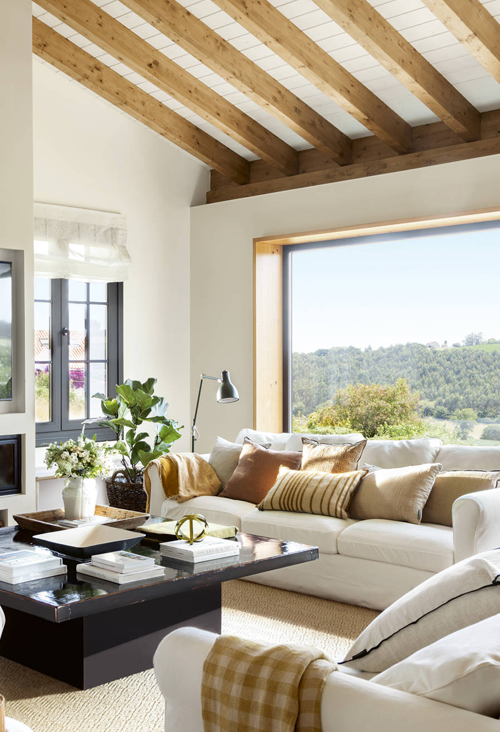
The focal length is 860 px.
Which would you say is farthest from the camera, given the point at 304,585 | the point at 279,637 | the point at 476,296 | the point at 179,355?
the point at 179,355

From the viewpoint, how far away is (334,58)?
5.33 m

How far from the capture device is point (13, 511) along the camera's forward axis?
5.16 m

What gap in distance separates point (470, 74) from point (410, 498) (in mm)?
2605

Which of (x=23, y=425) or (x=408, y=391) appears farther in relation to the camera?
(x=408, y=391)

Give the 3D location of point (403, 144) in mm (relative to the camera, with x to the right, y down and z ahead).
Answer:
(1033, -1495, 5813)

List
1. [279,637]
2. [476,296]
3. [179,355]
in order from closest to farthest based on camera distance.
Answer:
[279,637]
[476,296]
[179,355]

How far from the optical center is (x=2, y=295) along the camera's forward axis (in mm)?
5114

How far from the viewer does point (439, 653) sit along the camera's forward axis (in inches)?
61.6

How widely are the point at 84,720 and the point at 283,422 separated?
4059 millimetres

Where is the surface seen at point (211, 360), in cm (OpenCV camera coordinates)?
(-31, -5, 690)

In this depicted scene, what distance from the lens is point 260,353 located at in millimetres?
6612

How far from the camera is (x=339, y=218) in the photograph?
6.10m

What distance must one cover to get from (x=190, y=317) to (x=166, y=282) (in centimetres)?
37

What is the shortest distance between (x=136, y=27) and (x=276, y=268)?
84.7 inches

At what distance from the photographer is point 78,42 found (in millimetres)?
5767

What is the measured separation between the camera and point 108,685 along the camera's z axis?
3.25 metres

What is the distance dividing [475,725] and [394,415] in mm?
4900

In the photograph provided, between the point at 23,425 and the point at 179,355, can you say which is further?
the point at 179,355

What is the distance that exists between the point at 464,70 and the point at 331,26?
2.75 ft

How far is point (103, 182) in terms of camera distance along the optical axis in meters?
6.38

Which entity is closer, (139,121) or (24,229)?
(24,229)

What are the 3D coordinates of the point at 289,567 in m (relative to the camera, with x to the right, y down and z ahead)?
(0.20, 1.04, 4.45)
